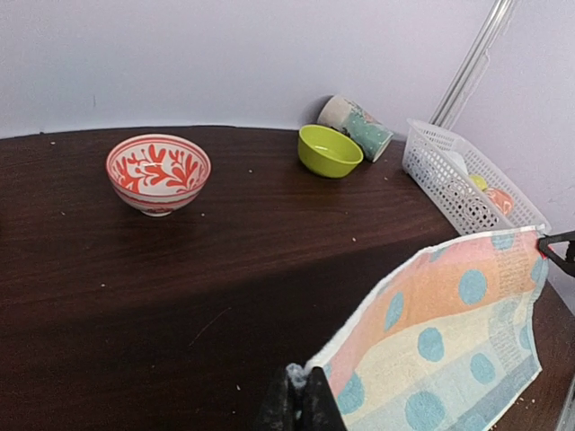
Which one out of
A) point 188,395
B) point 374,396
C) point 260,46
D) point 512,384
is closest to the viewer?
point 188,395

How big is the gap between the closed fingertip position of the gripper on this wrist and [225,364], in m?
0.164

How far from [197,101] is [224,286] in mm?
353

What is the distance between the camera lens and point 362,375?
25.1 cm

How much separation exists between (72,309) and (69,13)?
0.392 meters

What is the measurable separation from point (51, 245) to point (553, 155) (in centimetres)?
97.6

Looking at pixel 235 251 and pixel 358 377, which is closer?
pixel 358 377

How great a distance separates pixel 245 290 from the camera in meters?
0.292

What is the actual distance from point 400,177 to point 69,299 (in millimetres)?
599

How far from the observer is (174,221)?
1.061 ft

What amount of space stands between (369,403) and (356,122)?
0.485 meters

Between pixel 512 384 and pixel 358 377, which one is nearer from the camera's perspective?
pixel 358 377

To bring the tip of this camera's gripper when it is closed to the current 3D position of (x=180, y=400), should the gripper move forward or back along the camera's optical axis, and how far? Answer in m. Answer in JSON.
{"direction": "forward", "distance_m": 0.103}

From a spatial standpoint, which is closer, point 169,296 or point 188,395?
point 188,395

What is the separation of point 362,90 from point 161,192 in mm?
509

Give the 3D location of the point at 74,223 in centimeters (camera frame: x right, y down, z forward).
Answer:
(-24.0, -0.1, 26.9)

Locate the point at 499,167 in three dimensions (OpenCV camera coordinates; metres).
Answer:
(0.568, -0.158, 0.698)

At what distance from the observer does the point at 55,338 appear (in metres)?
0.184

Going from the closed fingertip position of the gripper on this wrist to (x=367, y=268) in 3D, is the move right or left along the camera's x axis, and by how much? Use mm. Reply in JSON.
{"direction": "right", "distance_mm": 91}

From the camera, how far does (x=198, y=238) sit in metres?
0.318

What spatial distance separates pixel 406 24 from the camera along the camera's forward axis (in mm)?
539

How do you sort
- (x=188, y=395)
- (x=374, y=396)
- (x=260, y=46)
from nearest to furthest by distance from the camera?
(x=188, y=395) < (x=374, y=396) < (x=260, y=46)

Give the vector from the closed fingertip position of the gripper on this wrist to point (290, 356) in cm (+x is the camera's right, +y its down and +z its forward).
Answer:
(-0.5, 6.6, 16.3)

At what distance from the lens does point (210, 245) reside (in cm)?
31.8

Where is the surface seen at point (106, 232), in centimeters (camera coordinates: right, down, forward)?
(-20.0, 0.8, 27.9)

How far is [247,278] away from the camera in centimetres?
30.3

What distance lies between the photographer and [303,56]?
0.509 m
